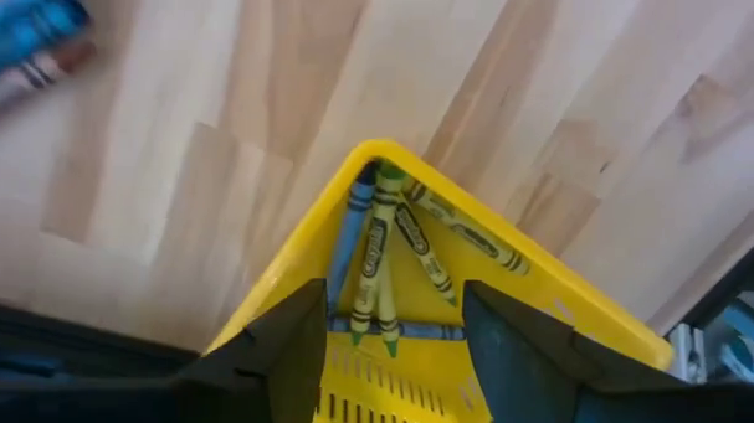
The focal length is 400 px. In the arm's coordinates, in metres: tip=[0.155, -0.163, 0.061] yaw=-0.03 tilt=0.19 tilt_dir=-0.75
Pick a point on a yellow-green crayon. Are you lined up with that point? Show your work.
Yellow-green crayon: at (454, 221)
Where the gripper would land: (368, 218)
Gap right in the image ≈ 0.036 m
Gap up in the image ≈ -0.007 m
Image right, in the arm's axes = (cos(yaw), sin(yaw)) = (cos(-0.03), sin(-0.03)) = (1.000, -0.030)
Image up, in the arm's axes = (-sin(yaw), cos(yaw)) = (0.030, 1.000)
Move = gap right × image right + gap up × image up = 0.036 × (1.000, -0.030) + (-0.007) × (0.030, 1.000) = (0.036, -0.008) m
Target = tip + move = (0.155, -0.163) + (0.036, -0.008) = (0.191, -0.171) m
Length of the move = √(0.036² + (-0.008)²) = 0.037 m
Lined up (within 0.02 m)? 0.037 ≥ 0.02, so no
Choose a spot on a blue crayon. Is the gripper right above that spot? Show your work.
Blue crayon: at (54, 20)
Where the gripper would land: (368, 218)
Gap right in the image ≈ -0.098 m
Gap up in the image ≈ 0.067 m
Image right, in the arm's axes = (cos(yaw), sin(yaw)) = (cos(-0.03), sin(-0.03)) = (1.000, -0.030)
Image up, in the arm's axes = (-sin(yaw), cos(yaw)) = (0.030, 1.000)
Move = gap right × image right + gap up × image up = -0.098 × (1.000, -0.030) + 0.067 × (0.030, 1.000) = (-0.096, 0.070) m
Target = tip + move = (0.155, -0.163) + (-0.096, 0.070) = (0.059, -0.093) m
Length of the move = √((-0.096)² + 0.070²) = 0.119 m
Lined up (within 0.02 m)? 0.119 ≥ 0.02, so no
